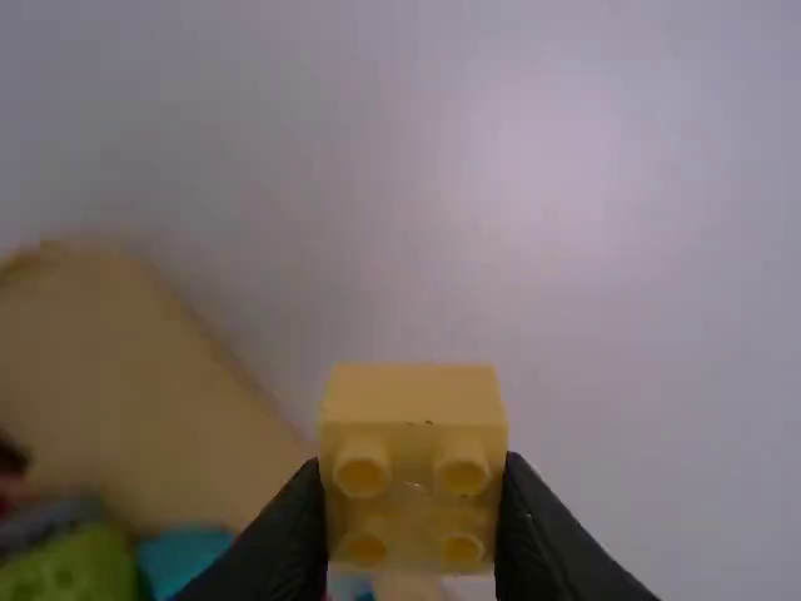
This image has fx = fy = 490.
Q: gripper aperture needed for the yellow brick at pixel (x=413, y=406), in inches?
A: 1.2
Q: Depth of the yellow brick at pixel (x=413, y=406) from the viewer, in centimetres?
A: 8.5
